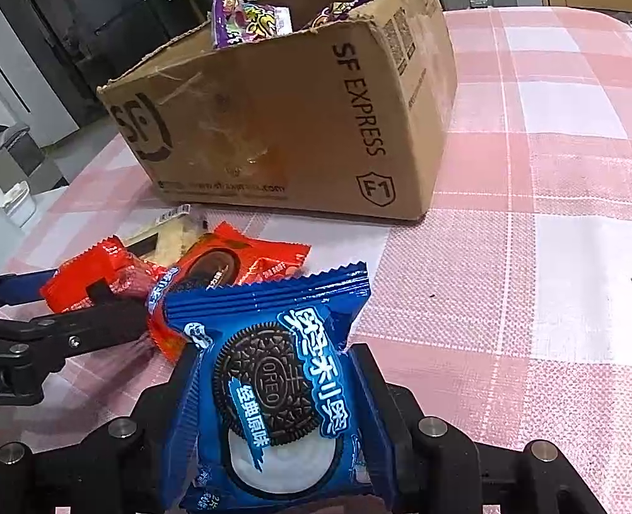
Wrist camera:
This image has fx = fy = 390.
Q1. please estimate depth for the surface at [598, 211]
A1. The depth is 16.8 cm.

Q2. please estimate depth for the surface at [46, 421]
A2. The depth is 19.7 cm.

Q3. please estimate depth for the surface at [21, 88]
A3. The depth is 246.4 cm.

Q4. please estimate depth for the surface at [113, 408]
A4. The depth is 18.8 cm.

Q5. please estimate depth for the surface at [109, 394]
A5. The depth is 19.6 cm.

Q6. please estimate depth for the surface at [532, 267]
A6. The depth is 16.5 cm.

